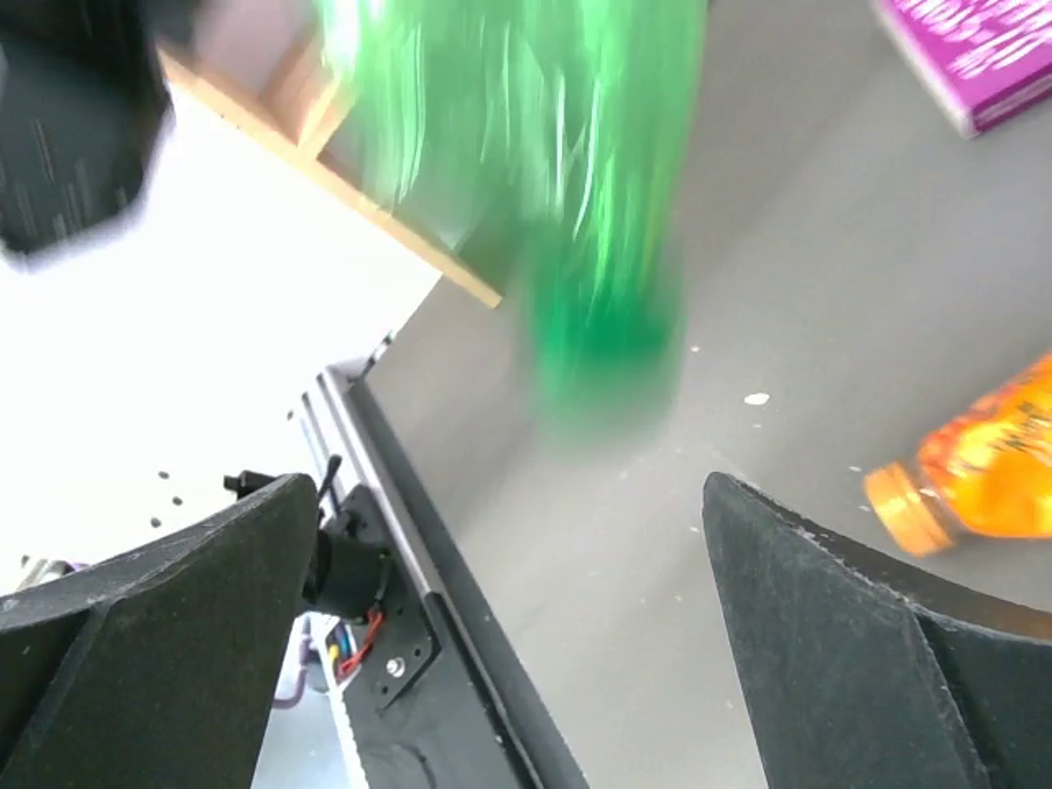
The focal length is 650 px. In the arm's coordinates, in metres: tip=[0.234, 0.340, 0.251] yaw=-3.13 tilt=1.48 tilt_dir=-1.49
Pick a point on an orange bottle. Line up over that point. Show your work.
Orange bottle: pixel (977, 477)
Spot straight below the gripper: (825, 656)
Gap right in the picture ≈ 0.087 m
Gap up in the picture ≈ 0.045 m
Picture right, in the arm's axes = (cos(yaw), sin(yaw)) = (cos(-3.13), sin(-3.13)) = (-1.000, -0.012)
Picture up, in the arm's axes = (-sin(yaw), cos(yaw)) = (0.012, -1.000)
Move = gap right × picture right + gap up × picture up = 0.087 × (-1.000, -0.012) + 0.045 × (0.012, -1.000) = (-0.086, -0.046) m
New position = tip + move = (0.234, 0.340) + (-0.086, -0.046) = (0.148, 0.294) m
Length of the move = √((-0.086)² + (-0.046)²) = 0.098 m
Already lined up (within 0.02 m)? 0.098 ≥ 0.02, so no
